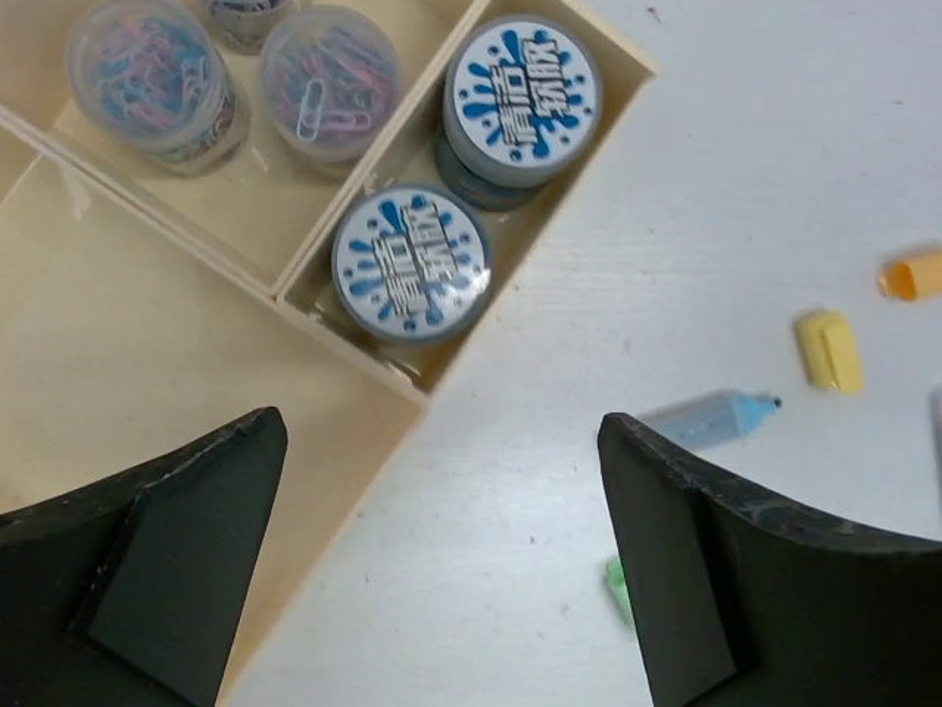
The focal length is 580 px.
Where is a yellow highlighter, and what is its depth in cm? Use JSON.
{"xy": [826, 335], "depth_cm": 31.0}
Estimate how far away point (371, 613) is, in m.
0.310
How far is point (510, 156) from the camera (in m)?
0.229
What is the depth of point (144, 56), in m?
0.233
